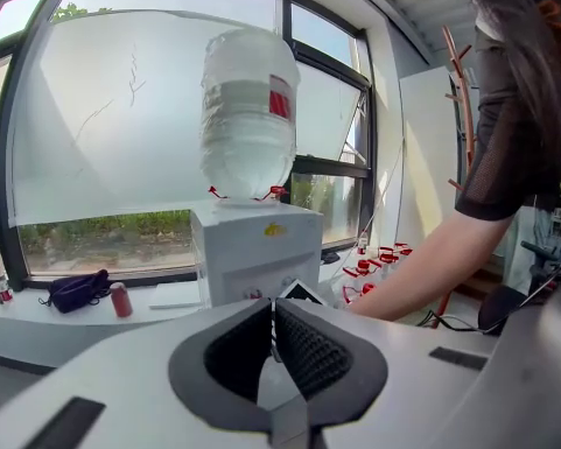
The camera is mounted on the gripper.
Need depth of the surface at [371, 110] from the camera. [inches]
approx. 51.9 in
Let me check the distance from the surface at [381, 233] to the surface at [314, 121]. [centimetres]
approx. 109.8 cm
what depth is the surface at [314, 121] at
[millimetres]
approx. 1113 mm
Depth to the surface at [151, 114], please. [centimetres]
approx. 67.1 cm
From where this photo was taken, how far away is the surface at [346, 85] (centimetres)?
approx. 119.1 cm
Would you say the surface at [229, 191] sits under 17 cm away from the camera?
no
